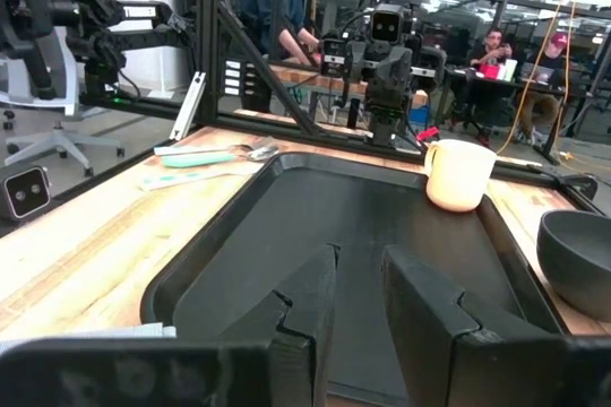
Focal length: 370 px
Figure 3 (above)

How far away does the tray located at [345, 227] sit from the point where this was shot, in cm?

47.2 cm.

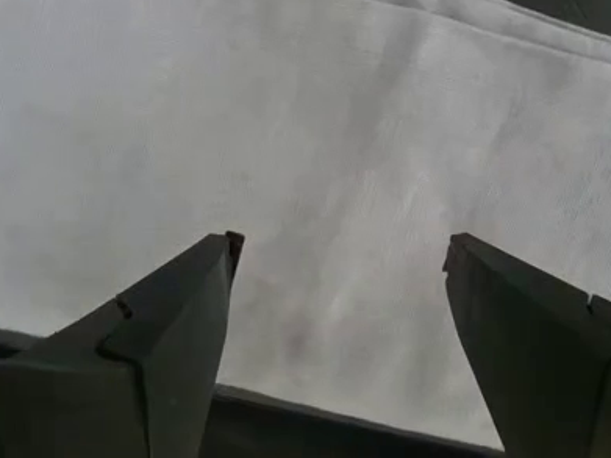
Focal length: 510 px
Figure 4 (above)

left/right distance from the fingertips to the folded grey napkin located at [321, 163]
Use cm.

Left by 0.6 cm.

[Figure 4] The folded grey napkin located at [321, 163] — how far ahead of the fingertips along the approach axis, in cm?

4.3 cm.

